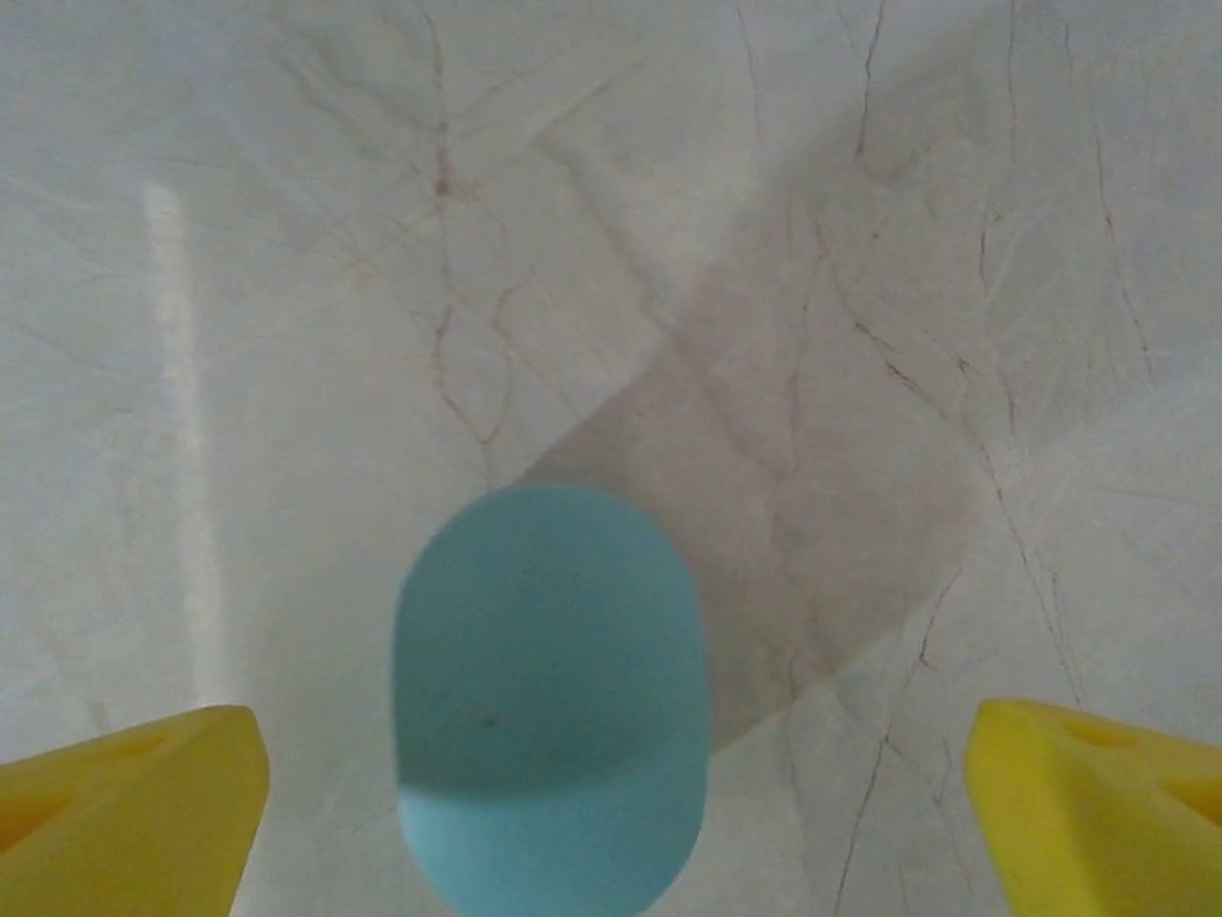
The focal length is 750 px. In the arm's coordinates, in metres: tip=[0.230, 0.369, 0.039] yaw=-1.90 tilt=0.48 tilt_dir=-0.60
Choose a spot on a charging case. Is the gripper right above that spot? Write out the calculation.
Charging case: pixel (550, 696)
Where the gripper would land: (612, 740)
Error right in the picture: about -0.007 m
Error up in the picture: about 0.006 m
Picture right, in the arm's axes = (cos(yaw), sin(yaw)) = (cos(-1.90), sin(-1.90)) = (-0.323, -0.946)
Picture up, in the arm's axes = (-sin(yaw), cos(yaw)) = (0.946, -0.323)
Move = error right * picture right + error up * picture up = -0.007 * (-0.323, -0.946) + 0.006 * (0.946, -0.323) = (0.008, 0.005) m
Goal = tip + move = (0.230, 0.369) + (0.008, 0.005) = (0.238, 0.374) m
Distance to move = sqrt(0.008^2 + 0.005^2) = 0.009 m
Lined up (within 0.02 m)? 0.009 < 0.02, so yes
